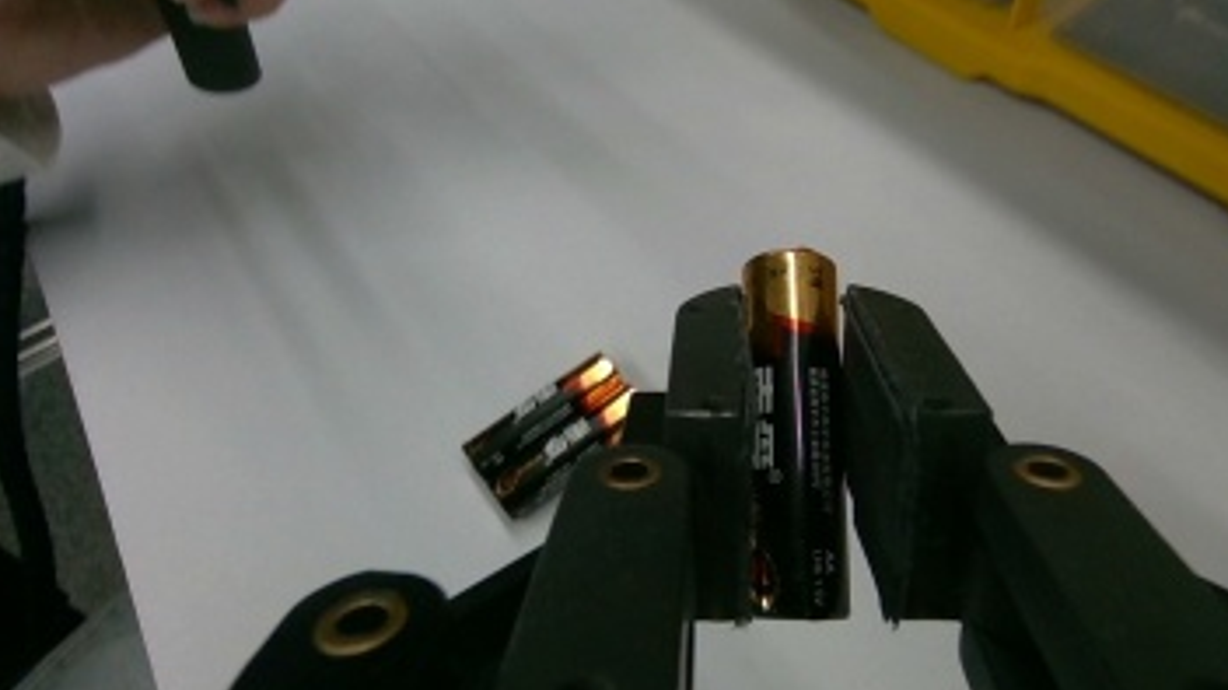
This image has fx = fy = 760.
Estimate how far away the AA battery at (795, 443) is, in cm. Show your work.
Physical size ≈ 4.9 cm
Edge pixels: (789, 250), (801, 617)
Apparent size = √((801 - 789)² + (617 - 250)²) = 367 px
Distance = focal length · physical size / apparent size = 760 · 4.9 / 367 = 10.1 cm
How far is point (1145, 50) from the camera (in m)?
0.255
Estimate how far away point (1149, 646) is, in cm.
5.0
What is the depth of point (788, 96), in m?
0.313
